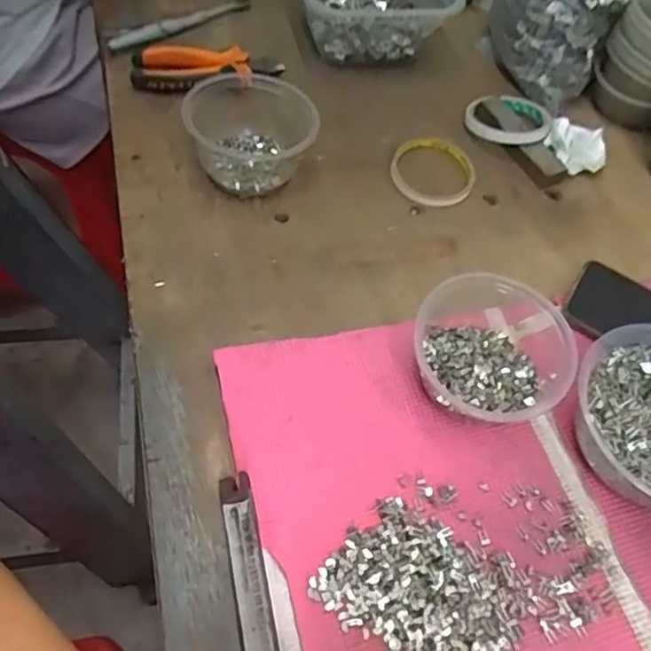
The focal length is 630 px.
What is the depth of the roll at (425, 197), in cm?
61.3
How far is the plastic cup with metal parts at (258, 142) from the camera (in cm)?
57.3
